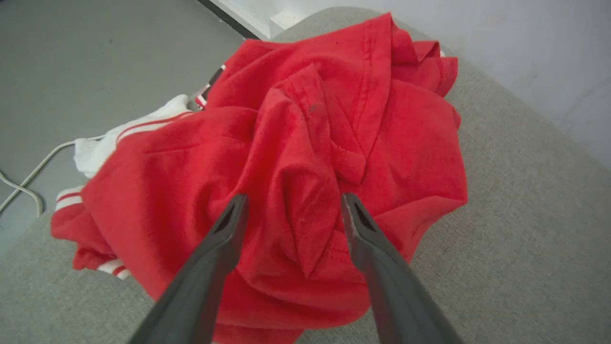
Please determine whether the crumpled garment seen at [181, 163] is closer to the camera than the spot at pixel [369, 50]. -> Yep
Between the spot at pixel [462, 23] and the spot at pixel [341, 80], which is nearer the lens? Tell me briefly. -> Going with the spot at pixel [341, 80].
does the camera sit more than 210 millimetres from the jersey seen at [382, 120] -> Nope
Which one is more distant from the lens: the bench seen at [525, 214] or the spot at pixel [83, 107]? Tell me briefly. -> The spot at pixel [83, 107], I'd say.
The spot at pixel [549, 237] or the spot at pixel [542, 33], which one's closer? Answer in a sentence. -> That would be the spot at pixel [549, 237].
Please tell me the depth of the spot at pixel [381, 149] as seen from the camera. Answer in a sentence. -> The camera is 153 millimetres from the spot at pixel [381, 149].
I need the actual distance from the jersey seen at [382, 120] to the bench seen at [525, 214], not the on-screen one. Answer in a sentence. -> I get 138 millimetres.
